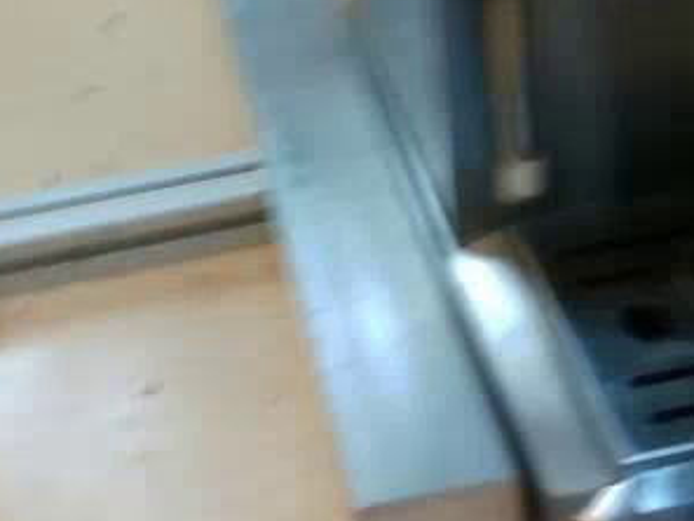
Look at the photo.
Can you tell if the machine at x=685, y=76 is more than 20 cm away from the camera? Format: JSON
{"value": true}

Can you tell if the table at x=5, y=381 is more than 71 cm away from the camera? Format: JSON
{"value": false}

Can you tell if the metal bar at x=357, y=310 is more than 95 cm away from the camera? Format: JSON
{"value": false}

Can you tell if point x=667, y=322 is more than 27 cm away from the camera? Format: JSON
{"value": true}

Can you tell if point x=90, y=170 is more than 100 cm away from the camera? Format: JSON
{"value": false}

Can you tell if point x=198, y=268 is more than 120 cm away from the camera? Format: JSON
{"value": false}

